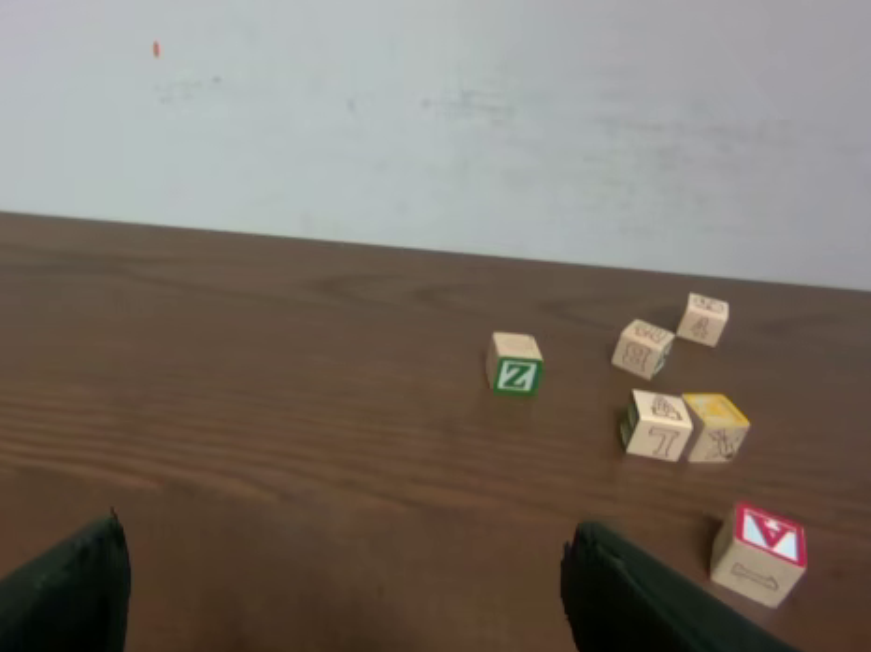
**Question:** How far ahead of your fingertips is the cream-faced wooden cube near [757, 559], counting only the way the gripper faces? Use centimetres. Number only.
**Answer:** 13.4

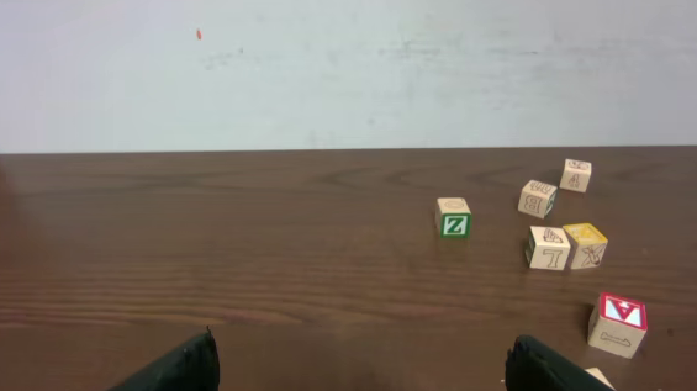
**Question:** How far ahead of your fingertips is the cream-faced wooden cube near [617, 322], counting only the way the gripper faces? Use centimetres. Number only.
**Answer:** 14.6

